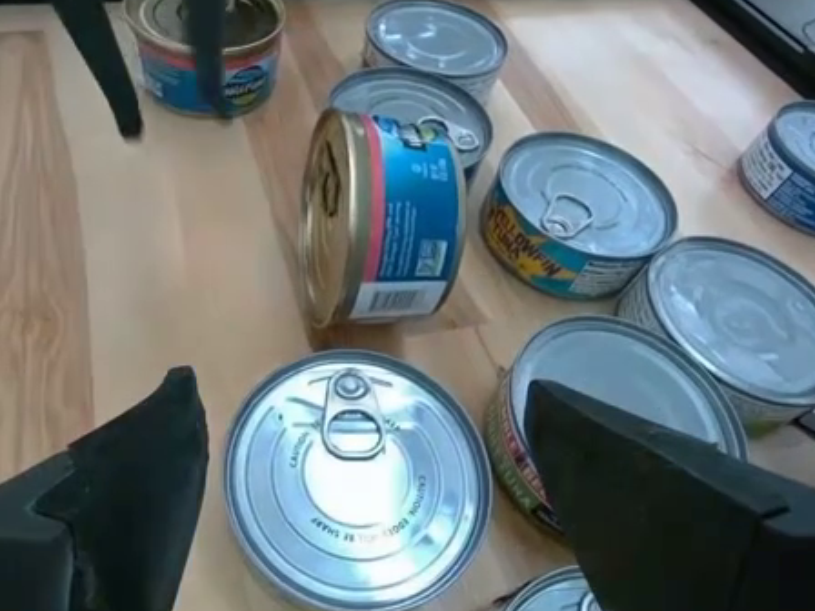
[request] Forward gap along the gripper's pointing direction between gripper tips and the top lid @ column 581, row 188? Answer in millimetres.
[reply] Roughly 192 mm.
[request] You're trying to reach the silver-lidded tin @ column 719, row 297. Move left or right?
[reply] Right.
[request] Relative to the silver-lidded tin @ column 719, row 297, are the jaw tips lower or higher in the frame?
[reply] Lower.
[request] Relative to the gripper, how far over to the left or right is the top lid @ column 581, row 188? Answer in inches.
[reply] Right 4.5 in.
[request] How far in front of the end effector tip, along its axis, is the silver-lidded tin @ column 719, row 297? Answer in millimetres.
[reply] Roughly 143 mm.
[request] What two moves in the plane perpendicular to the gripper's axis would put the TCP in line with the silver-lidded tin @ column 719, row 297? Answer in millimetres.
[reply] Right 161 mm and down 32 mm.
